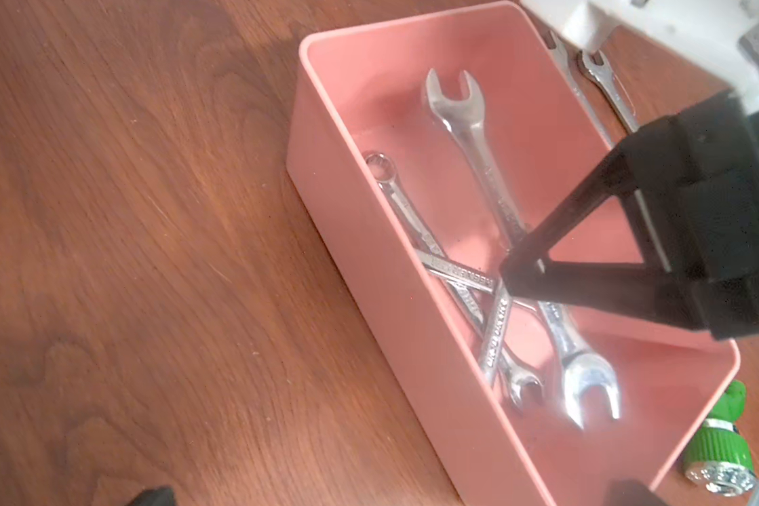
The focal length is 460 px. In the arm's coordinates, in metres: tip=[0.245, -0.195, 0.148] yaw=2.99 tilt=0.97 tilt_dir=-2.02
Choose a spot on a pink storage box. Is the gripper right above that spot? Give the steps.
Pink storage box: pixel (678, 365)
Going straight down, the gripper lands at: (280, 477)
Error right in the image ≈ 0.206 m
Error up in the image ≈ 0.051 m
Image right, in the arm's axes = (cos(yaw), sin(yaw)) = (cos(2.99), sin(2.99)) = (-0.989, 0.151)
Image up, in the arm's axes = (-sin(yaw), cos(yaw)) = (-0.151, -0.989)
Move = error right * image right + error up * image up = 0.206 * (-0.989, 0.151) + 0.051 * (-0.151, -0.989) = (-0.211, -0.019) m
Goal = tip + move = (0.245, -0.195) + (-0.211, -0.019) = (0.034, -0.214) m
Distance to move = sqrt((-0.211)^2 + (-0.019)^2) = 0.212 m
Lined up (within 0.02 m)? 0.212 >= 0.02, so no
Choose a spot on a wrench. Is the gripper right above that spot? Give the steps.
Wrench: pixel (588, 371)
Going straight down, the gripper lands at: (280, 477)
Error right in the image ≈ 0.170 m
Error up in the image ≈ 0.050 m
Image right, in the arm's axes = (cos(yaw), sin(yaw)) = (cos(2.99), sin(2.99)) = (-0.989, 0.151)
Image up, in the arm's axes = (-sin(yaw), cos(yaw)) = (-0.151, -0.989)
Move = error right * image right + error up * image up = 0.170 * (-0.989, 0.151) + 0.050 * (-0.151, -0.989) = (-0.176, -0.024) m
Goal = tip + move = (0.245, -0.195) + (-0.176, -0.024) = (0.069, -0.219) m
Distance to move = sqrt((-0.176)^2 + (-0.024)^2) = 0.178 m
Lined up (within 0.02 m)? 0.178 >= 0.02, so no
